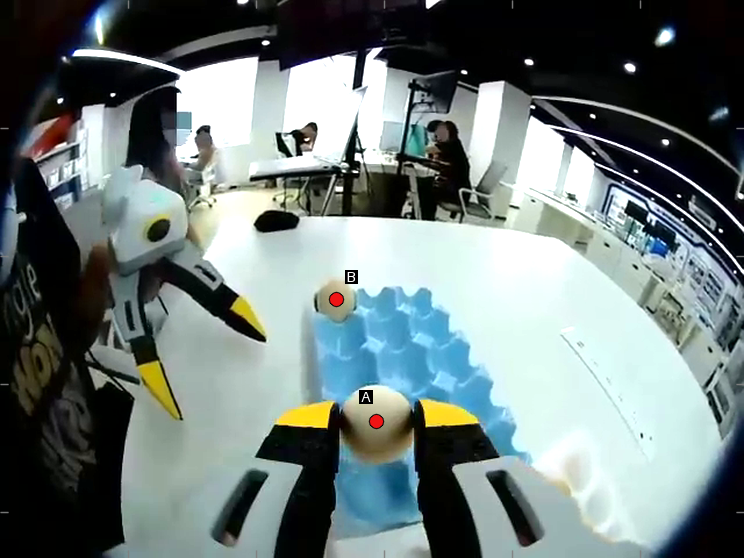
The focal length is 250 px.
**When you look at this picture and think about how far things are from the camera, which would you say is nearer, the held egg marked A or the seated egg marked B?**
the held egg

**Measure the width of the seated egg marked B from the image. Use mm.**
about 43 mm

